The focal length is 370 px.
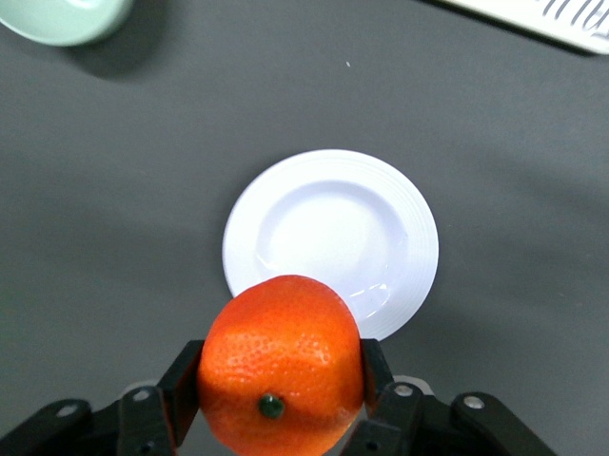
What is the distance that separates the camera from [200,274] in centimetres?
42.1

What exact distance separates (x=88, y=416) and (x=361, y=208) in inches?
12.37

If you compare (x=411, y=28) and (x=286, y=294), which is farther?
(x=411, y=28)

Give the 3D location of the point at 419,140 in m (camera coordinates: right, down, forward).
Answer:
(0.116, -0.095, 0.381)

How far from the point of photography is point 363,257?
0.403 m

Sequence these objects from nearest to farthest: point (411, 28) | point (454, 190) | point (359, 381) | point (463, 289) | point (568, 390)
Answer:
point (359, 381) < point (411, 28) < point (454, 190) < point (463, 289) < point (568, 390)

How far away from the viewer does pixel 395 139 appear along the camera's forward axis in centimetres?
38.1

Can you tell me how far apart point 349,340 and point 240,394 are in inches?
1.71

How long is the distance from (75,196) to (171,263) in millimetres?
125

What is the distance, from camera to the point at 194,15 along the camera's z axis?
34.9 centimetres

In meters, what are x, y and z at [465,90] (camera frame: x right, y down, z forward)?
(0.159, -0.142, 0.368)

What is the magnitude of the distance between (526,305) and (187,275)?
396 mm

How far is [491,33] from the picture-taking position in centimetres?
35.4

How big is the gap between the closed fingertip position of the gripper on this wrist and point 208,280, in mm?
279

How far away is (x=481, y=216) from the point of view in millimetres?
402

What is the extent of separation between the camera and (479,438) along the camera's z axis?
0.093 metres

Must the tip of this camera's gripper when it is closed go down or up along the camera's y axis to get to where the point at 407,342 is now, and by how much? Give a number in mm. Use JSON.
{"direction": "down", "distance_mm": 71}

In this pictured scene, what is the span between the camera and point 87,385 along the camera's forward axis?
0.460 metres

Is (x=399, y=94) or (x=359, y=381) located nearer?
(x=359, y=381)

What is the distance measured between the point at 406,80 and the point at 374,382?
1.062 feet

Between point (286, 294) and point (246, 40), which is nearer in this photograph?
point (286, 294)

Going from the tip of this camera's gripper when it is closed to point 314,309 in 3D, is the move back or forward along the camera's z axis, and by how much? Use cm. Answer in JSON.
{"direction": "back", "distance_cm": 2.4}

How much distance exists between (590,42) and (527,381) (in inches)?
15.11

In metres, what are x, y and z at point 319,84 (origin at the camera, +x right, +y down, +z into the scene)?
(0.012, -0.148, 0.367)

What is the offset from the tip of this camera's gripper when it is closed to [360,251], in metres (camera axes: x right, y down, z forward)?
(0.068, -0.041, 0.237)

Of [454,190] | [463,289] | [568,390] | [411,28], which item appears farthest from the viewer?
[568,390]

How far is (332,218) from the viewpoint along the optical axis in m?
0.392
